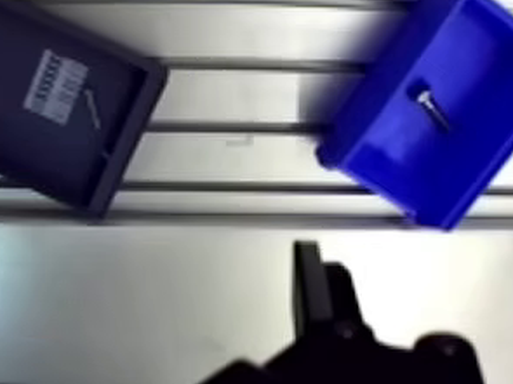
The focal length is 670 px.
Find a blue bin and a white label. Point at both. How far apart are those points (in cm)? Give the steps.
Blue bin: pixel (463, 82), depth ≈ 49.9 cm
White label: pixel (61, 73), depth ≈ 48.2 cm
Offset across the image ≈ 30.8 cm
Depth offset = 49.9 - 48.2 = 1.7 cm
Total distance = sqrt(offset across the image^2 + depth offset^2) = sqrt(30.8^2 + 1.7^2) = 30.8 cm
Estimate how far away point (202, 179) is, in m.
0.530
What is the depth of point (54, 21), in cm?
44.6
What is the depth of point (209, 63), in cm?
49.6
